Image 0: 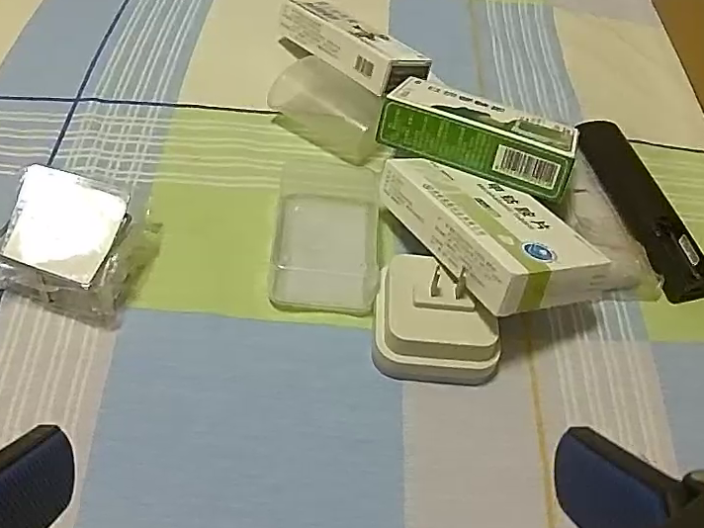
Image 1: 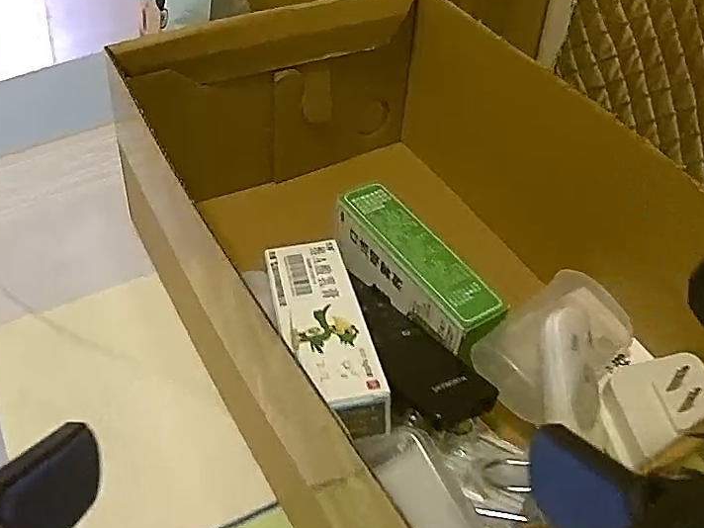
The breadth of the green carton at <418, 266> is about 41 millimetres.
